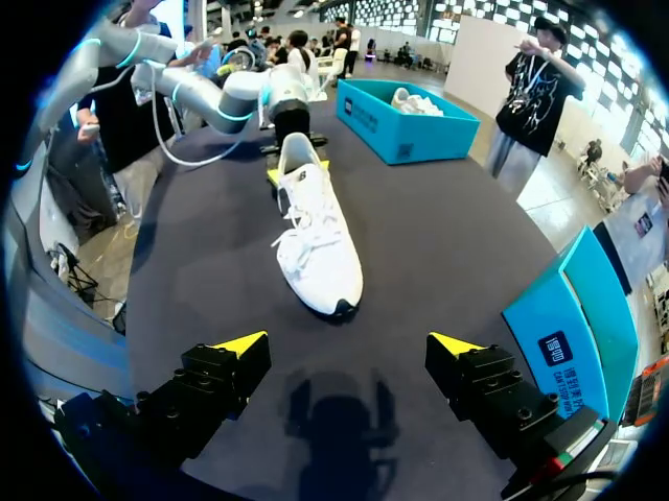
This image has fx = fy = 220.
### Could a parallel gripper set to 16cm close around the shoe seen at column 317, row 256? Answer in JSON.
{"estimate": true}

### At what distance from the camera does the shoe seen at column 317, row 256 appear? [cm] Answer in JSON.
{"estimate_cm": 25.6}

